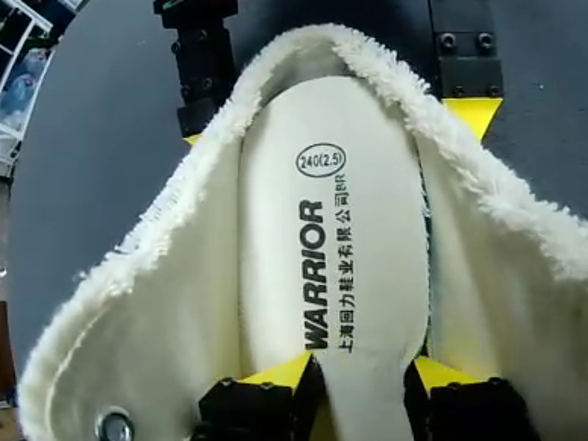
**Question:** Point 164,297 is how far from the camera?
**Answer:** approximately 73 millimeters

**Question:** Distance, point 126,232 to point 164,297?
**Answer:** approximately 121 millimeters

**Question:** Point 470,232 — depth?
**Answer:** approximately 70 millimeters

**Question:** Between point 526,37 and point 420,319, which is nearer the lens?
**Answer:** point 420,319

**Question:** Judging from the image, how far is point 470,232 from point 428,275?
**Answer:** approximately 24 millimeters

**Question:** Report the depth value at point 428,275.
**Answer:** approximately 90 millimeters

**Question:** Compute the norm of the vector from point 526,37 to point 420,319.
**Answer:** approximately 150 millimeters

